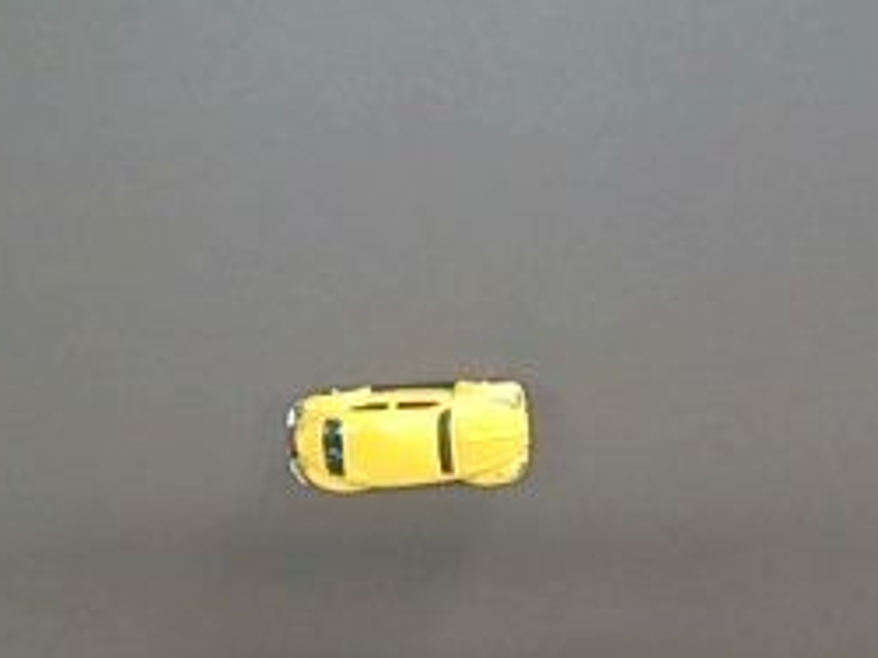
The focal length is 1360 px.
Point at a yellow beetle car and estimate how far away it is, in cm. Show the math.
Pixel: (358, 439)
Endpoints: (288, 441), (529, 430)
Apparent size = √((529 − 288)² + (441 − 430)²) = 241 px
Actual size ≈ 10.8 cm
Distance = focal length × actual size ÷ apparent size = 1360 × 10.8 ÷ 241 = 60.9 cm
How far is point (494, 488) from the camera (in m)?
0.63
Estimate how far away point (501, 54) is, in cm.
60.1
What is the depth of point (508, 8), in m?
0.60
